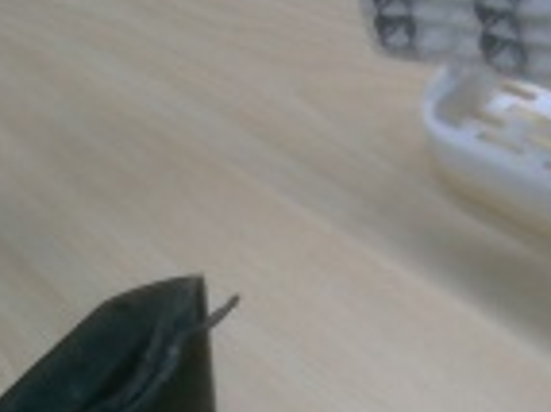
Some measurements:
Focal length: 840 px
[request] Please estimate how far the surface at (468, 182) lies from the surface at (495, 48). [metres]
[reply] Approximately 0.069m.
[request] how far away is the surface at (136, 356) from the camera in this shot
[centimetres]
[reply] Approximately 8.0cm.
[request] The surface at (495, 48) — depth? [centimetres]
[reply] Approximately 23.0cm.
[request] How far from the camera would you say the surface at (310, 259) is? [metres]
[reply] Approximately 0.302m.
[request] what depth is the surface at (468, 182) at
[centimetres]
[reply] Approximately 28.9cm.
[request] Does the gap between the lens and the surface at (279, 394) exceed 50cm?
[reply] Nope.
